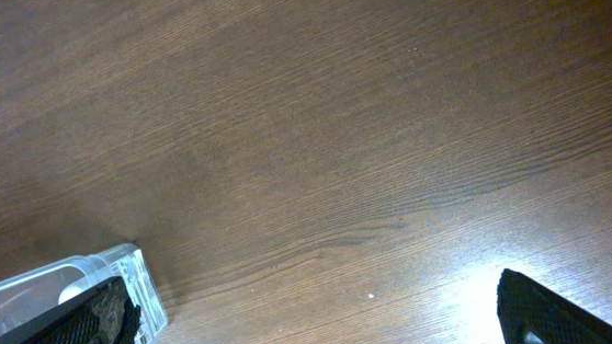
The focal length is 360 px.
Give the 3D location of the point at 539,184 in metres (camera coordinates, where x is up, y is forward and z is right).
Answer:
(-0.013, 0.371, 0.242)

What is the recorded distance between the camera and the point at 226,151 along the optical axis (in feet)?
1.29

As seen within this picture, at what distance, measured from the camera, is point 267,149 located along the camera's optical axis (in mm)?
390

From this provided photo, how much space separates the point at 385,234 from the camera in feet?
1.27

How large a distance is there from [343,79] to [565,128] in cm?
23.2

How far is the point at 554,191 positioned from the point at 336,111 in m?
0.24

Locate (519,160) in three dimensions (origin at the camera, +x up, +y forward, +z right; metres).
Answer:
(0.012, 0.371, 0.221)

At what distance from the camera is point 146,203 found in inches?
15.92

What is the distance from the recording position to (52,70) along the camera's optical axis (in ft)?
1.32

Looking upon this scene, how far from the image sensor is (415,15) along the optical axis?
0.37 m

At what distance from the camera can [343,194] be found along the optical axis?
38.7 centimetres

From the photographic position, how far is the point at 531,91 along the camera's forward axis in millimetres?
365

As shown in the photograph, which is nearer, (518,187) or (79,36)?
(518,187)

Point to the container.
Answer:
[61, 283]

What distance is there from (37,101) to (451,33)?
0.47 metres

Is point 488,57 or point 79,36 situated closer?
point 488,57

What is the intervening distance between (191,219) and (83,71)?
0.21m
